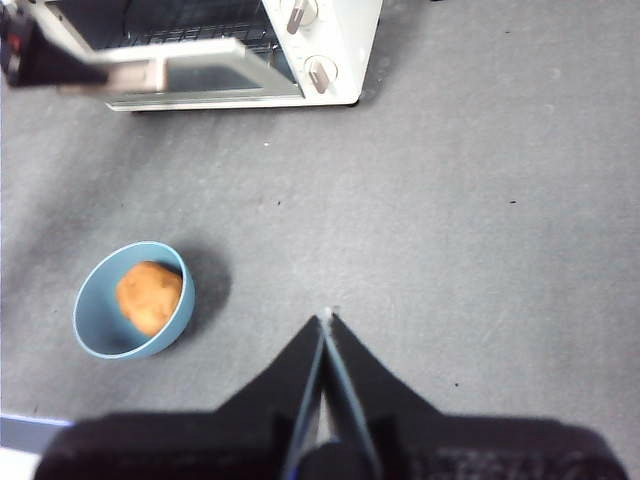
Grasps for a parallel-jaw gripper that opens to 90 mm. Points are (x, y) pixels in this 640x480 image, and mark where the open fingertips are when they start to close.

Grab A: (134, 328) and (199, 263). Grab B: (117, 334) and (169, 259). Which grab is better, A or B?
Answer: A

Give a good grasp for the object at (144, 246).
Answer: [[133, 328], [185, 253]]

